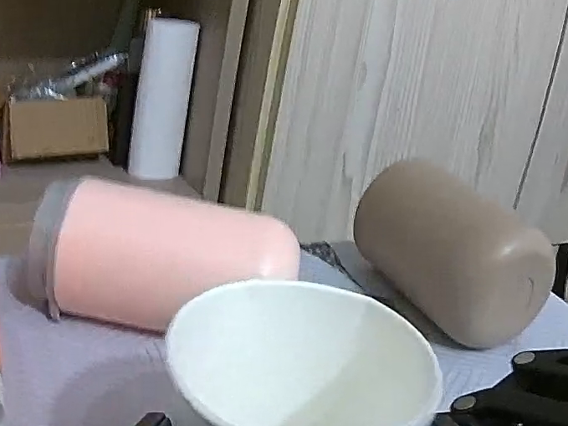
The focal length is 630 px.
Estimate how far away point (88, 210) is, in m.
0.264
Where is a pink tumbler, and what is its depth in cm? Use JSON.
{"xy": [161, 255], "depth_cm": 26.9}
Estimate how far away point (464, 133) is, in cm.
73.4
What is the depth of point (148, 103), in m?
0.678
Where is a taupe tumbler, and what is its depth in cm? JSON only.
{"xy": [453, 255], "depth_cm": 31.4}
